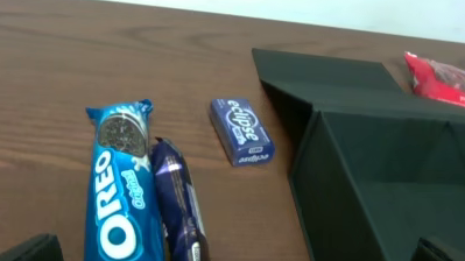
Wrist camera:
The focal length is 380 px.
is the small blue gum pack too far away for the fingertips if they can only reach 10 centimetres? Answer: Yes.
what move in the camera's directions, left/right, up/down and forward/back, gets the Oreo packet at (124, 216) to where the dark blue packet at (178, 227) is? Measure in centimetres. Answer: Right 3.2 centimetres, then down 1.2 centimetres, then forward 1.6 centimetres.
